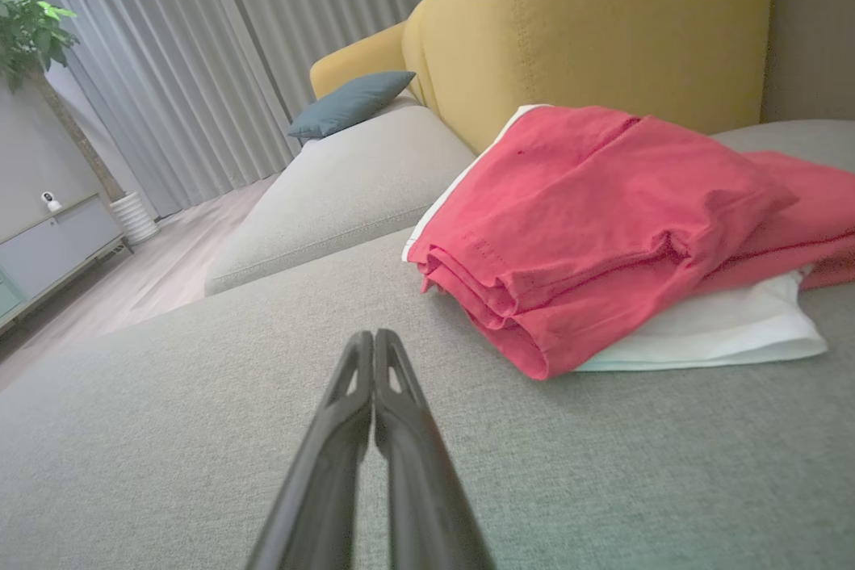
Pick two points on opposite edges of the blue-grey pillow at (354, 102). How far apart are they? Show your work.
Actual size ≈ 54.6 cm
Endpoints: (296, 138), (406, 71)
Size in pixels = √((406 − 296)² + (138 − 71)²) = 129 px
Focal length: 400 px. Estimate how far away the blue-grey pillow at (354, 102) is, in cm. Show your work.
Depth = focal length × actual size ÷ size in pixels = 400 × 54.6 ÷ 129 = 169.3 cm
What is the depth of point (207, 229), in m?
2.73
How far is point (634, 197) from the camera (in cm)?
20.8
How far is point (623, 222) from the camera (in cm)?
20.1
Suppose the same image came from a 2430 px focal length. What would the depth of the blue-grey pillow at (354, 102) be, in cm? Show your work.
Depth = focal length × actual size ÷ size in pixels = 2430 × 54.6 ÷ 129 = 1028.5 cm
